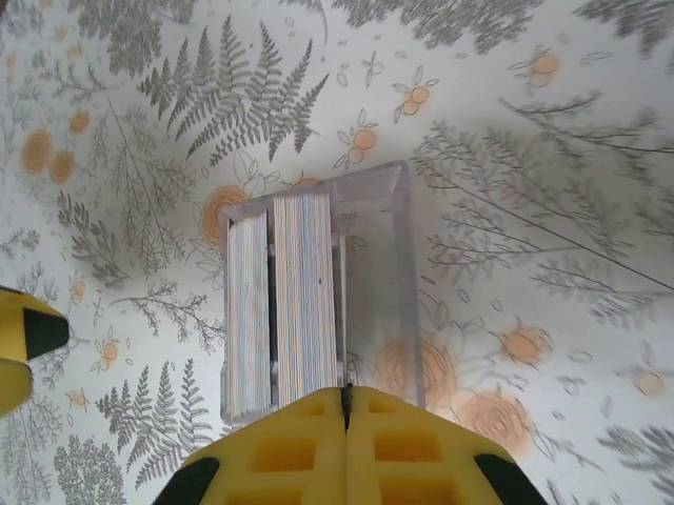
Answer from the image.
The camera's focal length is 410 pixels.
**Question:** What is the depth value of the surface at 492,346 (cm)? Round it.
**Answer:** Approx. 19 centimetres

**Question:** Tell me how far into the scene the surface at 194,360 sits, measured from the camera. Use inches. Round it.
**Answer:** Approx. 10 inches

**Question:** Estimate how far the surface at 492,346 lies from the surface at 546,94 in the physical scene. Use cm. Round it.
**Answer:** Approx. 12 centimetres

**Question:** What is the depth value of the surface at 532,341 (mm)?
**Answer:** Approx. 185 millimetres

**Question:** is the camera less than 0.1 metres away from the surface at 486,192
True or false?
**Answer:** False

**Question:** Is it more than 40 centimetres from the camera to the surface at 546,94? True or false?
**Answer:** False

